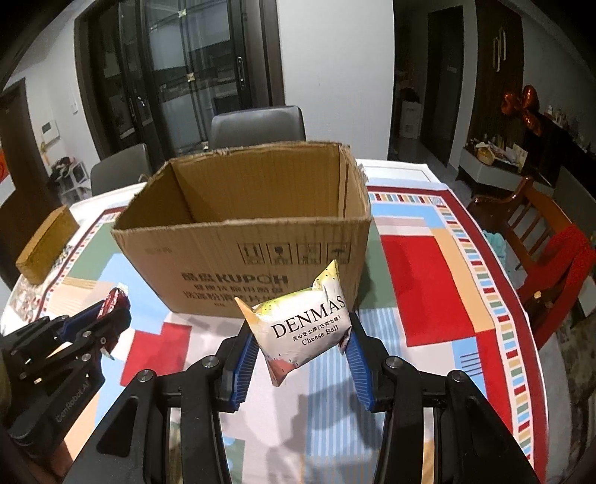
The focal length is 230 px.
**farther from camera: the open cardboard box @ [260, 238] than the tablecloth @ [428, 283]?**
No

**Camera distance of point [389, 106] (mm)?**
Approx. 1003 millimetres

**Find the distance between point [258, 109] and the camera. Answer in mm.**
Approx. 731 millimetres

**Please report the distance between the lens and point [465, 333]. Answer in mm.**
Approx. 219 millimetres

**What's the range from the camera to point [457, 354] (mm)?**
Approx. 204 millimetres

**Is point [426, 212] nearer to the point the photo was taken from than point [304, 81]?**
Yes

